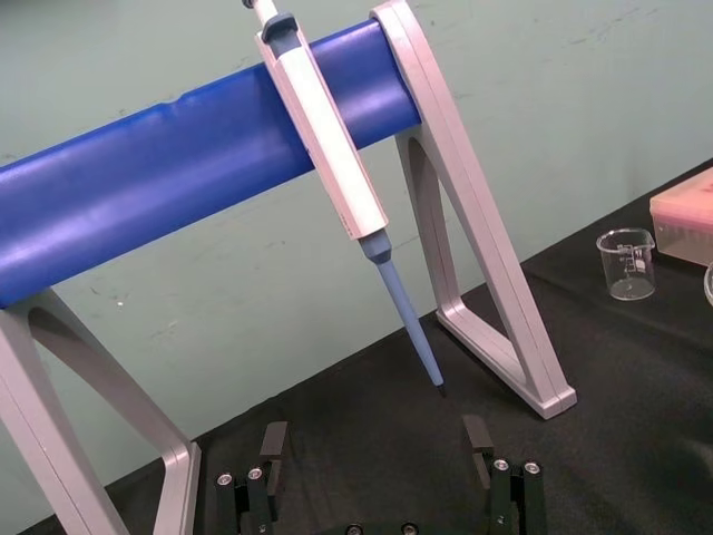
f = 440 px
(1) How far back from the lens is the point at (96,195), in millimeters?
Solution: The depth is 246 millimeters.
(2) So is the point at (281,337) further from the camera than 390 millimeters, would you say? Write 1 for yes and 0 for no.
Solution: 1
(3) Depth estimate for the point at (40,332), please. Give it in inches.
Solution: Roughly 11.0 inches from the viewpoint.
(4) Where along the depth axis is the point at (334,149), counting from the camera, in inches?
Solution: Looks like 8.9 inches.
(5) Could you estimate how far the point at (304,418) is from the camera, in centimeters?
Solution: Around 37.0 centimeters.
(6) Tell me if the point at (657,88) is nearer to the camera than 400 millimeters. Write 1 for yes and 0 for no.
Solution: 0
